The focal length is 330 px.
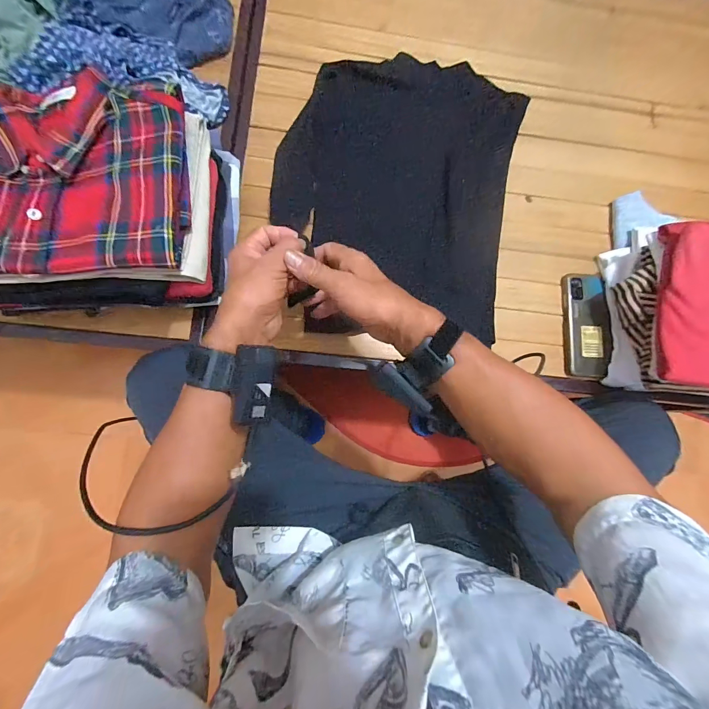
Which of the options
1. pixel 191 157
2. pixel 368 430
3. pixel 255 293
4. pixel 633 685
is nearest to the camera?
pixel 633 685

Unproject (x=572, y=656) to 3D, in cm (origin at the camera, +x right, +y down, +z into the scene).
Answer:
(11.7, 16.1, 17.8)

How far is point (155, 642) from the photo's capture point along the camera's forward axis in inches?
7.84

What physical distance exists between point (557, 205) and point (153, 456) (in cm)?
67.9

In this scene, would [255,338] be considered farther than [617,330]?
No

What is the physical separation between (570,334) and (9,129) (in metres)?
0.791

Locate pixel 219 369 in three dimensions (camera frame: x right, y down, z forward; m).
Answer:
(-0.122, 0.014, 0.301)

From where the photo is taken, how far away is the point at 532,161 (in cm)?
56.6

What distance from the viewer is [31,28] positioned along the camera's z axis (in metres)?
0.509

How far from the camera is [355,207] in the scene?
0.527 m

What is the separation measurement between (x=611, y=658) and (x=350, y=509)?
305 millimetres

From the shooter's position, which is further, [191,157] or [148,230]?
[191,157]

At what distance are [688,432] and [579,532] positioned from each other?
127.3cm

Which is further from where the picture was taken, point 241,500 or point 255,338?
point 241,500

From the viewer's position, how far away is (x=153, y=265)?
357 mm

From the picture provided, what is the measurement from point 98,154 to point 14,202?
0.352 feet

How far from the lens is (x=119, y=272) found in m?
0.366

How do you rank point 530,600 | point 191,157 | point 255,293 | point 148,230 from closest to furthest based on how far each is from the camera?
point 530,600 → point 255,293 → point 148,230 → point 191,157

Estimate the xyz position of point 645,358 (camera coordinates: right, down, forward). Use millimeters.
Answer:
(403, 6, 461)

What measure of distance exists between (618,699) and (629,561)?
0.286 ft

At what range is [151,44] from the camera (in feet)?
1.668

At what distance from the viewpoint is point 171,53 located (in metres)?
0.511

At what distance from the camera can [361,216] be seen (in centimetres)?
53.0
